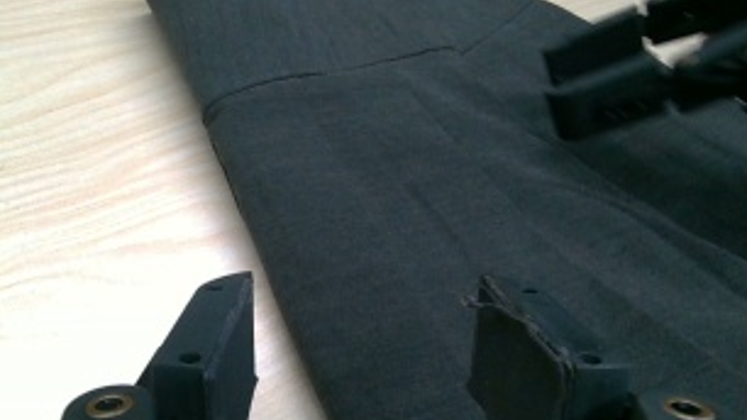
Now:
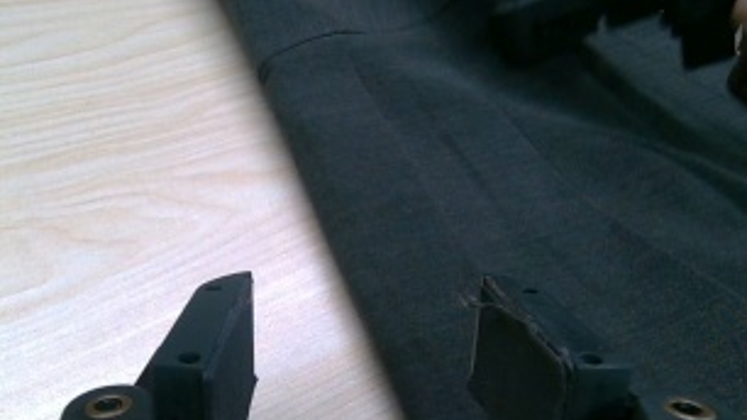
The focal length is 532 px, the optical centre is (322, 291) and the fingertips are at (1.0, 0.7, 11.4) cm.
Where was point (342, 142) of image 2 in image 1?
[304, 201]
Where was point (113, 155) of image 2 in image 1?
[31, 228]
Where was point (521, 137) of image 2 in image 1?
[492, 187]
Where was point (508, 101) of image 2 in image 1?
[477, 148]
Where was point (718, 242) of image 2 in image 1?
[690, 303]
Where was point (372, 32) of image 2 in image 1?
[332, 73]
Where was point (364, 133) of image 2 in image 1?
[328, 191]
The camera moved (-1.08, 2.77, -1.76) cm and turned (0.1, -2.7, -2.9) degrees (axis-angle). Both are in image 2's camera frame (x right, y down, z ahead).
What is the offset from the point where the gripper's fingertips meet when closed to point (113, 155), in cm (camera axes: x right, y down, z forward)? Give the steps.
Same point in image 1: (31, 228)
Lens distortion: small
With the camera's turn undone = (31, 228) rotated by (-0.1, 2.7, 2.9) degrees = (66, 217)
Disparity in y = 217 - 155 = 62 px
Pixels from centre = 217 - 291 = -74 px
Depth = (focal length * move down - pixels from centre * move ahead) / disparity = (532 * 2.77 - (-74) * (-1.76)) / 62 = (1473.64 - 130.24) / 62 = 1343.4 / 62 = 21.7 cm
Right of the camera = (x - centre x) * depth / focal length = (113 - 322) * 21.7 / 532 = -8.5 cm
Down from the camera = (y - centre y) * depth / focal length = (155 - 291) * 21.7 / 532 = -5.5 cm
From the fingertips = (right, down, depth) - fingertips = (-8.5, -5.5, 21.7) - (1.0, 0.7, 11.4) = (-9.5, -6.2, 10.3) cm
If I closed now, would that point be between the fingertips? no
